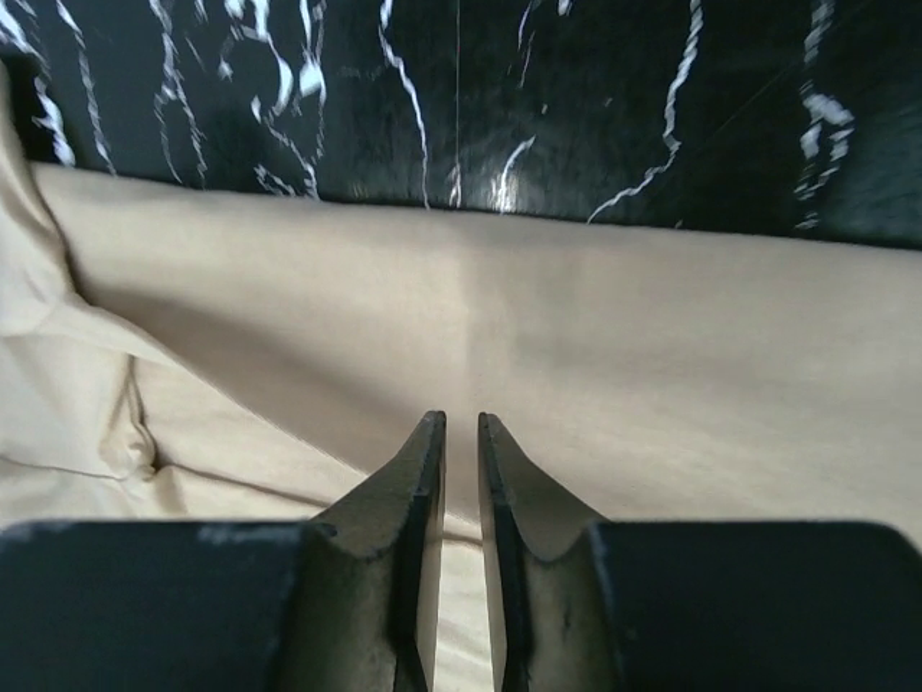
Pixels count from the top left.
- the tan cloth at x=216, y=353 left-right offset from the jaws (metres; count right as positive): -0.098
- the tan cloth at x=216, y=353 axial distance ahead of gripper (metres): 0.063
